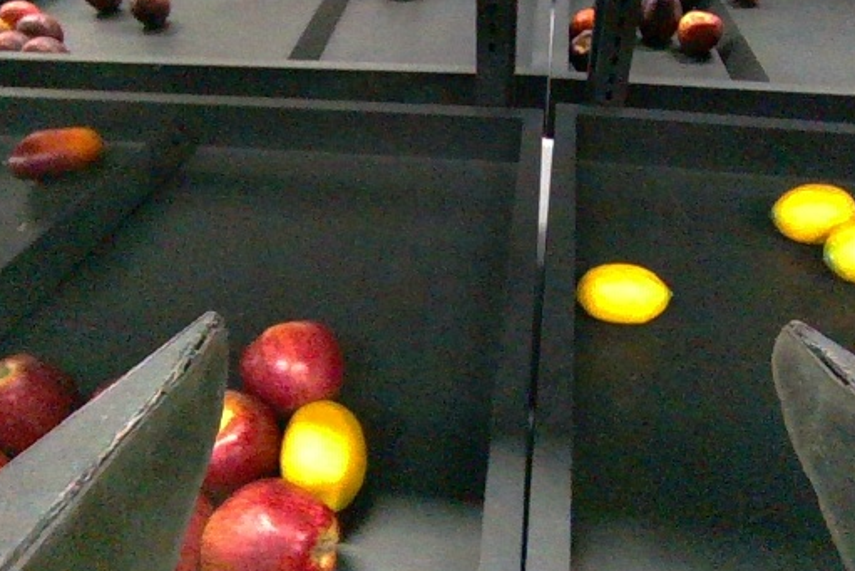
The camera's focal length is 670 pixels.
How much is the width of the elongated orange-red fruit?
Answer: Somewhere near 2.4 inches.
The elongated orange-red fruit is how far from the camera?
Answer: About 34.0 inches.
